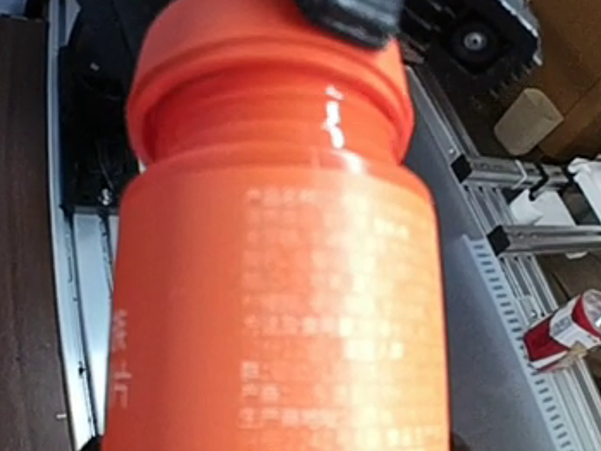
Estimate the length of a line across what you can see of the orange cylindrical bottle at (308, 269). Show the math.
Physical span: about 4.5 cm
Edge pixels: (116, 269), (439, 269)
Span in pixels = 439 - 116 = 323 px
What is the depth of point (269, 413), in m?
0.060
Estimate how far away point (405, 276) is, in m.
0.072
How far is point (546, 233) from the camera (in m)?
0.694
